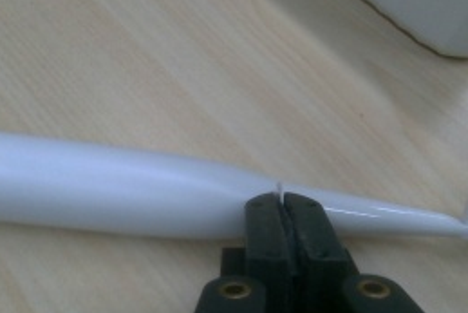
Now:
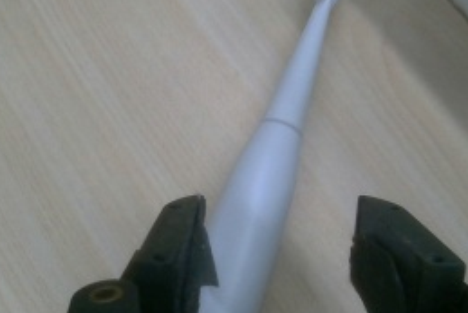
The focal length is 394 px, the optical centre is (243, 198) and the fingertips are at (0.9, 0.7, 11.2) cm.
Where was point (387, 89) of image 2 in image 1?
[255, 19]
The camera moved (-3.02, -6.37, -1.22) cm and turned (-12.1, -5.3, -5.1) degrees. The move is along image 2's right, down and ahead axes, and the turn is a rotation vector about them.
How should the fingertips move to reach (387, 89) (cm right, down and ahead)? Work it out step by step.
In image 1: (255, 19)
Lens distortion: small
With the camera's turn undone = (255, 19) rotated by (12.1, 5.3, 5.1) degrees = (318, -92)
Parallax in y = -92 - 89 = -181 px
Pixels from centre = -92 - 198 = -290 px
Depth = (focal length * move down - pixels from centre * move ahead) / parallax = (394 * (-6.37) - (-290) * (-1.22)) / (-181) = (-2509.78 - 353.8) / (-181) = -2863.58 / (-181) = 15.8 cm
Right of the camera = (x - centre x) * depth / focal length = (387 - 243) * 15.8 / 394 = 5.8 cm
Down from the camera = (y - centre y) * depth / focal length = (89 - 198) * 15.8 / 394 = -4.4 cm
From the fingertips = (right, down, depth) - fingertips = (5.8, -4.4, 15.8) - (0.9, 0.7, 11.2) = (4.9, -5.1, 4.6) cm
Between the fingers? no
